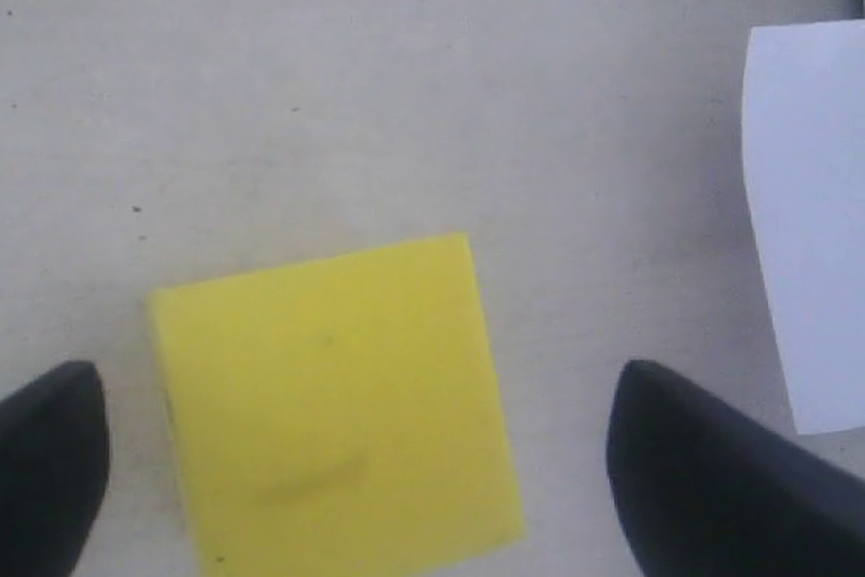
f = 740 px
TCP line-up move for the paper at (805, 70) = Right 121mm, up 48mm
shift to point the gripper at the yellow cube = Left 3mm, down 6mm
